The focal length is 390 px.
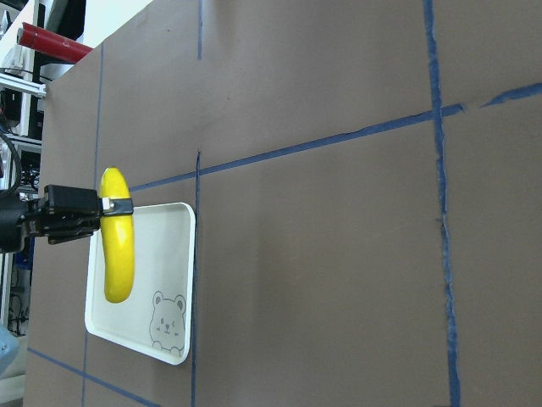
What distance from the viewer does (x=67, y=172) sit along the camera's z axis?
1010mm

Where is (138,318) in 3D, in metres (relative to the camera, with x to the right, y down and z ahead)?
(-0.245, 0.213, 0.718)

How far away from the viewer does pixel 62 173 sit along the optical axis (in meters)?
1.030

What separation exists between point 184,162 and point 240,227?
0.607 ft

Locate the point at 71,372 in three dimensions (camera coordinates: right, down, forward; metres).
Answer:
(-0.449, 0.382, 0.874)

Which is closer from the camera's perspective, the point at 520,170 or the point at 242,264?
the point at 520,170

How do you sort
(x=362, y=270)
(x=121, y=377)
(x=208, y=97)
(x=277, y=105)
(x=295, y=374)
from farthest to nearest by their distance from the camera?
1. (x=121, y=377)
2. (x=208, y=97)
3. (x=277, y=105)
4. (x=295, y=374)
5. (x=362, y=270)

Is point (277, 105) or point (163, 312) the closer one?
point (277, 105)

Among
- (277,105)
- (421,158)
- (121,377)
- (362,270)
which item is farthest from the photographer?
(121,377)

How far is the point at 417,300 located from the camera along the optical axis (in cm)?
39.2

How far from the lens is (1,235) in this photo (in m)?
0.433

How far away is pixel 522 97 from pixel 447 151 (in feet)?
0.250

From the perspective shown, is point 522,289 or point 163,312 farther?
point 163,312

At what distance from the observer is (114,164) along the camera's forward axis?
0.844 metres

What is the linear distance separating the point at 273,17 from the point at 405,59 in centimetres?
23.1

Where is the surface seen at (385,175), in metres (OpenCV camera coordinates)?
(0.124, -0.030, 0.428)

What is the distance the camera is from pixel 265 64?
1.867 ft

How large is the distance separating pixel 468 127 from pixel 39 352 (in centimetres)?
111.0

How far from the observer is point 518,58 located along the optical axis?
0.353m

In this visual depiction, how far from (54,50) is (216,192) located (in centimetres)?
85.9

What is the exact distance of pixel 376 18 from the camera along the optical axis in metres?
0.455

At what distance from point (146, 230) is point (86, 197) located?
0.263 meters

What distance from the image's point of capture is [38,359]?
1004 millimetres
